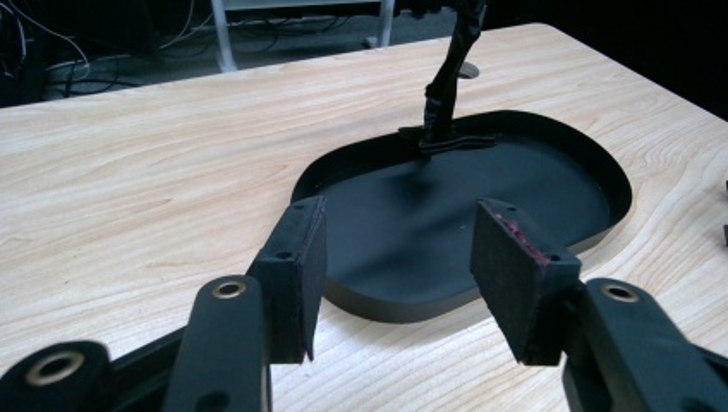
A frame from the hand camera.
Looking at the surface at [254, 201] and the surface at [119, 21], the camera sits closer to the surface at [254, 201].
The surface at [428, 388] lies at a distance from the surface at [392, 385] of about 2 centimeters.
Going straight from the surface at [33, 115] to the surface at [696, 237] covers 61 centimeters.
From where the picture was taken, the surface at [33, 115] is about 34 centimeters away.
From where the picture was taken, the surface at [428, 388] is about 22 centimeters away.
Straight-line distance, the surface at [467, 337] to the surface at [119, 21]: 158 centimeters.
